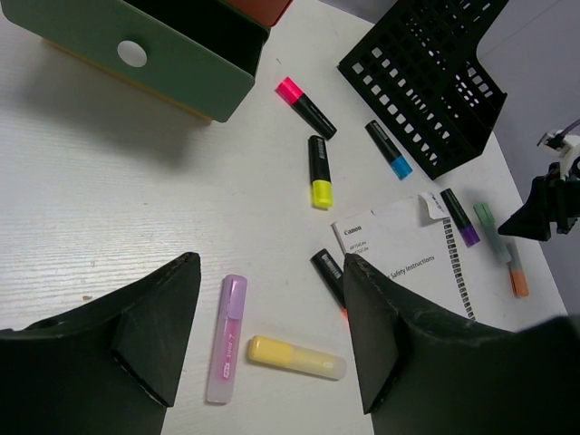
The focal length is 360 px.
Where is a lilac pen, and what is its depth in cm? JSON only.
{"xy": [224, 358], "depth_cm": 32.6}
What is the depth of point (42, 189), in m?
0.31
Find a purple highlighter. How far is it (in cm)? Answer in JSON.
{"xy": [459, 217], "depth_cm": 61.0}
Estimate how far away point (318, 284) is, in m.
0.42
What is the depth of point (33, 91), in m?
0.33
